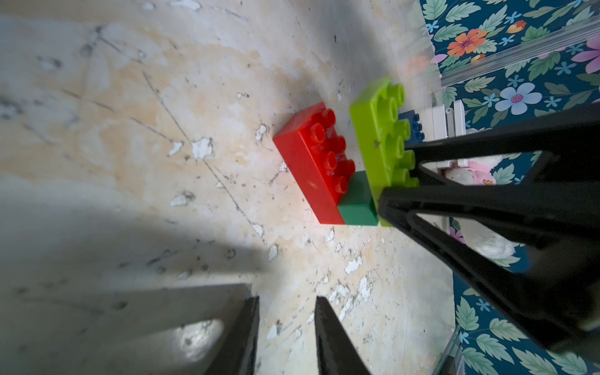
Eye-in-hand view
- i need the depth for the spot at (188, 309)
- 3 in
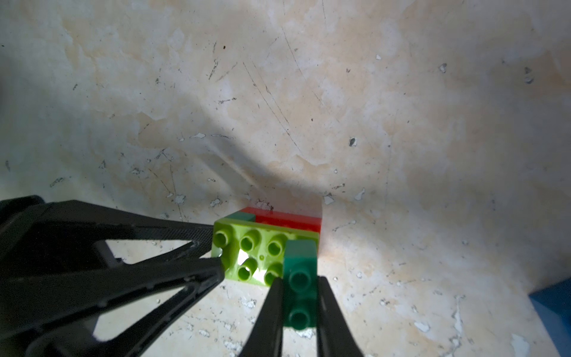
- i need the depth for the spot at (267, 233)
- 4 in
